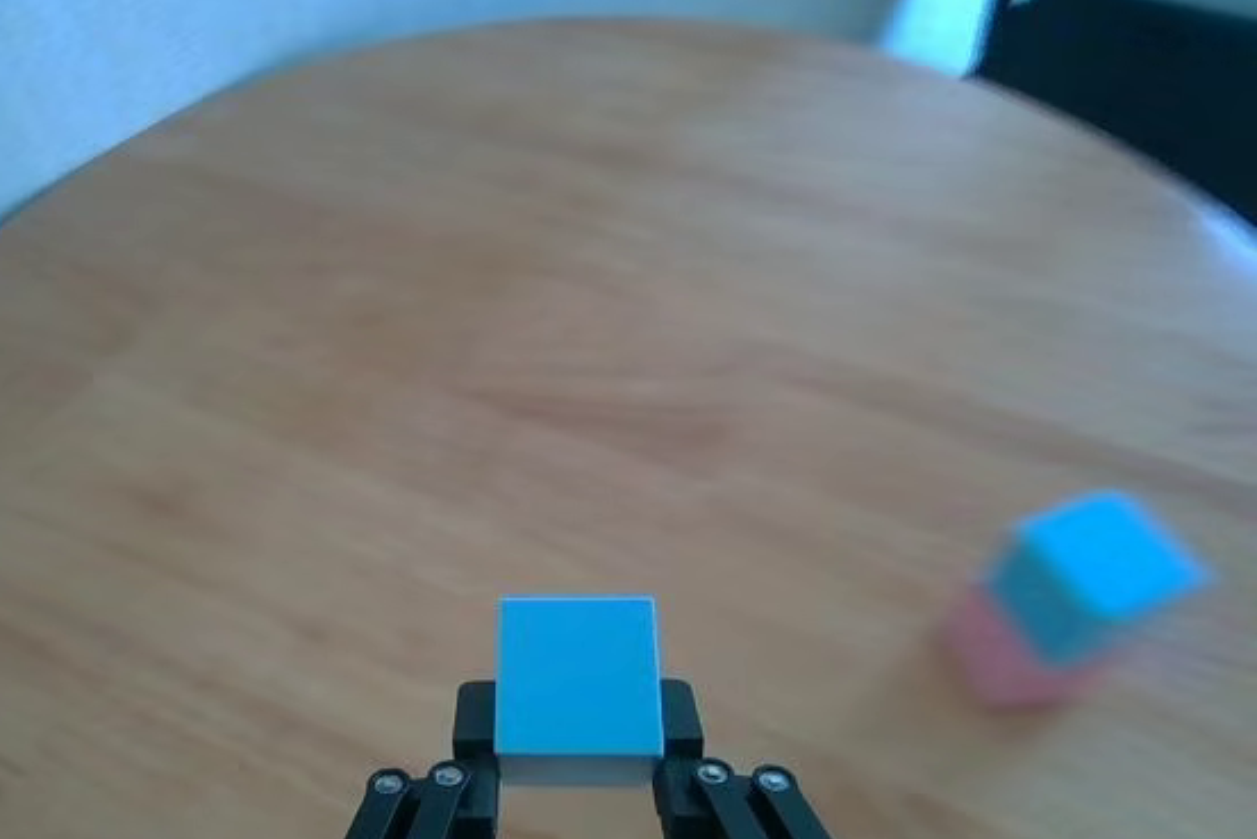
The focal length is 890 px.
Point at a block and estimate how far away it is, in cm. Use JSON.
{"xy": [578, 692], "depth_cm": 16.3}
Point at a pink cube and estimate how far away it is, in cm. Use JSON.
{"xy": [1008, 671], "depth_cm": 25.1}
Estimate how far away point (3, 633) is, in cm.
29.2
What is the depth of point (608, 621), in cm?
17.1
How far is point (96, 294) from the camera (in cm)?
39.1
